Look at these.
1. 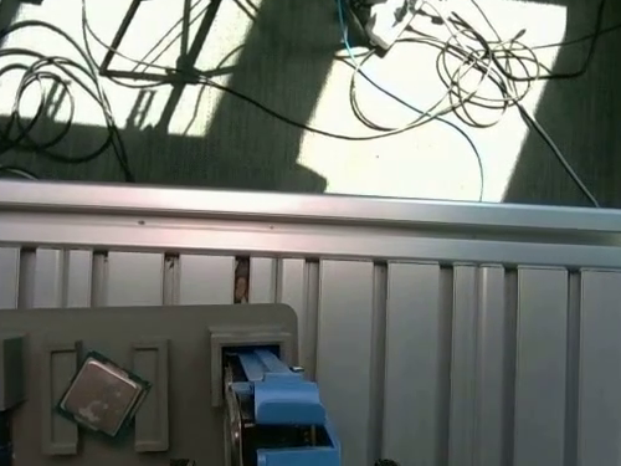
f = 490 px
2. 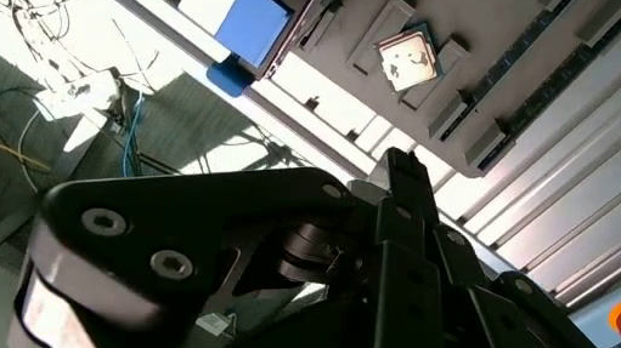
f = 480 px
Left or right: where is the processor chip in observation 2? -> right
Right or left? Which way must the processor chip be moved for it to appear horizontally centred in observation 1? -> right
